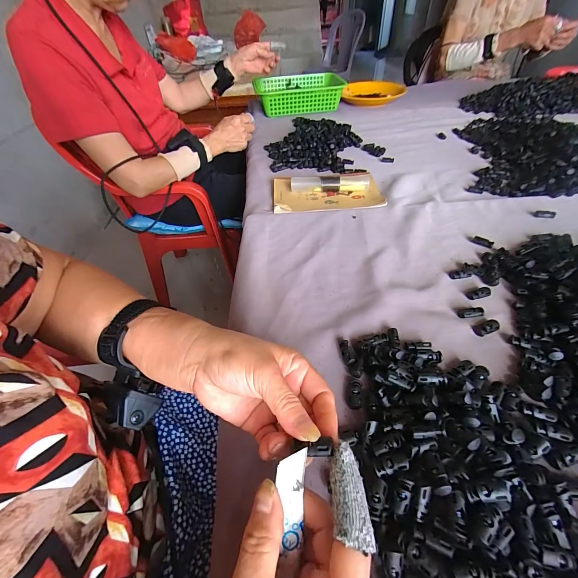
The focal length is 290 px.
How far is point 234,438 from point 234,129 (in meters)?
0.722

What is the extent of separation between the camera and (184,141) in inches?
27.38

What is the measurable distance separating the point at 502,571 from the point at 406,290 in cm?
26.4

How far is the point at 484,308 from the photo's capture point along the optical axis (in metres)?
0.353

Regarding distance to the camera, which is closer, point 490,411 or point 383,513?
point 383,513

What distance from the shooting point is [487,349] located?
1.059 ft

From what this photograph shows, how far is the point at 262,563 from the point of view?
0.498 feet

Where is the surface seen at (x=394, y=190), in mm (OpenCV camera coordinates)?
(209, -195, 574)

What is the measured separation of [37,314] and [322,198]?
475mm

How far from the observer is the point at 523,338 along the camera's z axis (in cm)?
32.2

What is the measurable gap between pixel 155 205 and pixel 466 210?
2.548ft

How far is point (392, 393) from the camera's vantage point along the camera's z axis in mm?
272

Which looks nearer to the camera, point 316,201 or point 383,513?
point 383,513

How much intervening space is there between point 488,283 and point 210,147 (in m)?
0.668

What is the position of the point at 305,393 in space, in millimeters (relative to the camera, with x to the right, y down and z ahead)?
(14, 85, 235)

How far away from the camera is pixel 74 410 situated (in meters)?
0.200

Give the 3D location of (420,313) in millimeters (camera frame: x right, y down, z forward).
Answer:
(162, 30, 355)

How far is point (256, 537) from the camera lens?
16.0 centimetres

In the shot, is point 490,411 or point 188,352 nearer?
point 188,352

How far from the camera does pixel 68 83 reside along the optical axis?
1.760 ft

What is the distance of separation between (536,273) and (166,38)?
264.4 cm

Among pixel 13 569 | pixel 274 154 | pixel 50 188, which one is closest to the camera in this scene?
pixel 13 569

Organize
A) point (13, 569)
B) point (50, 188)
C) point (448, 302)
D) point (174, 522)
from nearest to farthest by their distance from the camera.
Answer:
point (13, 569), point (174, 522), point (448, 302), point (50, 188)
